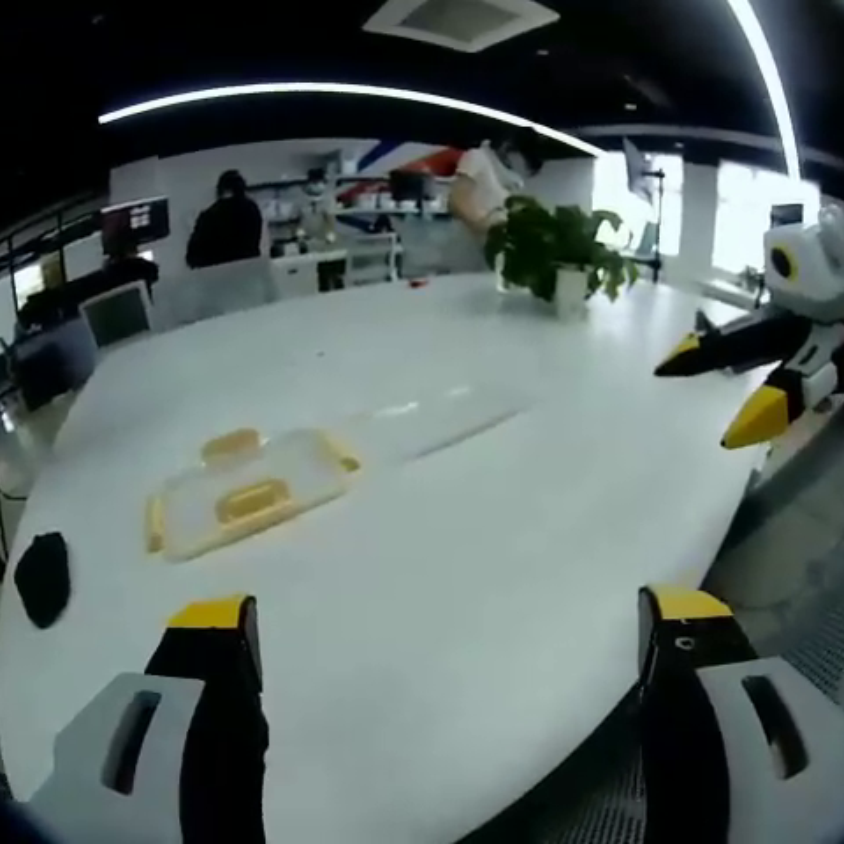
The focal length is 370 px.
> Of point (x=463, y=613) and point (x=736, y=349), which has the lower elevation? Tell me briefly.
It's point (x=463, y=613).
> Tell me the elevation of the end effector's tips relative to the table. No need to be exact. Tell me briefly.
The tips are 10 centimetres up.
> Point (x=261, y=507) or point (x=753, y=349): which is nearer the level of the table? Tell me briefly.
It's point (x=261, y=507).
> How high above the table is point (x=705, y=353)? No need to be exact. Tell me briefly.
Its height is 13 centimetres.
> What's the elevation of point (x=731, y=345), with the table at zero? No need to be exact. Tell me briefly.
Its height is 14 centimetres.
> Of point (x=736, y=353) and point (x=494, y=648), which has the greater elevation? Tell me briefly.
Point (x=736, y=353) is higher.
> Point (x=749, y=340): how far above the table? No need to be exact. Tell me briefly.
Its height is 15 centimetres.
